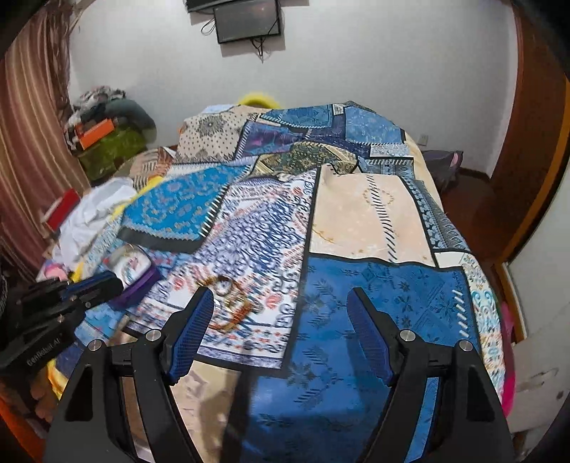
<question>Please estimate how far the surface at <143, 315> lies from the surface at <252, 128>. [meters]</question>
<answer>0.64 m</answer>
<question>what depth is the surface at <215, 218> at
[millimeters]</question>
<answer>353 mm</answer>
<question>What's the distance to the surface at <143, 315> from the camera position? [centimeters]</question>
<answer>19 cm</answer>
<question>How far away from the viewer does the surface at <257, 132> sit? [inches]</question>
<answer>26 in</answer>
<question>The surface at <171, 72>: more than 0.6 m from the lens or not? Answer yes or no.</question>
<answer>yes</answer>
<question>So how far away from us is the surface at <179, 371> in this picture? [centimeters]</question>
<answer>6 cm</answer>
